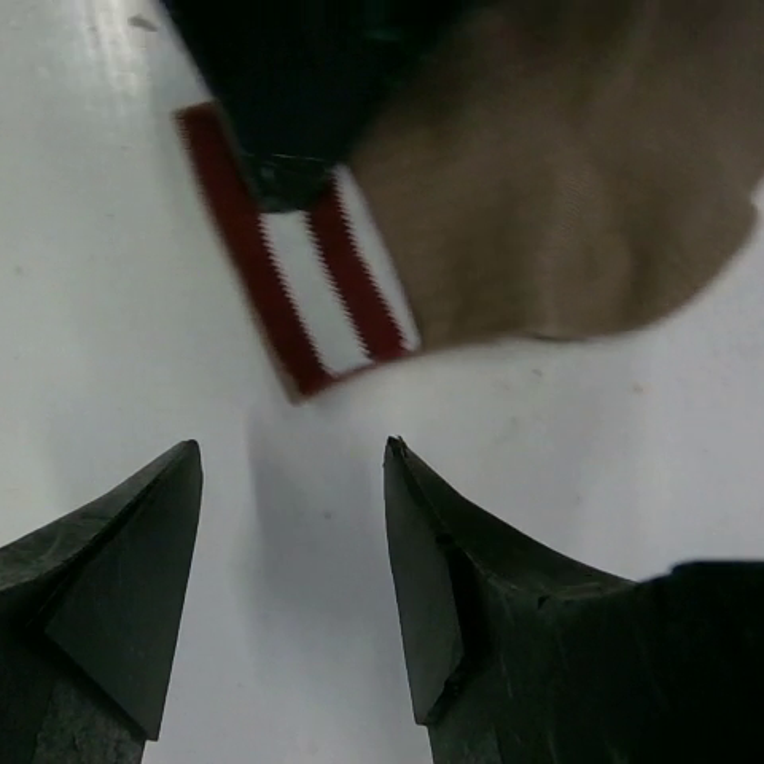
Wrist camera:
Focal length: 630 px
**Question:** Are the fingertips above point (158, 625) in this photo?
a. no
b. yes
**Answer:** b

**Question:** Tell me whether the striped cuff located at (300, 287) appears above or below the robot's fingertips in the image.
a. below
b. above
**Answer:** b

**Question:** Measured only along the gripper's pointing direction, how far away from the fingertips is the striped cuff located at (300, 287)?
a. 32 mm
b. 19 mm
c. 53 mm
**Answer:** c

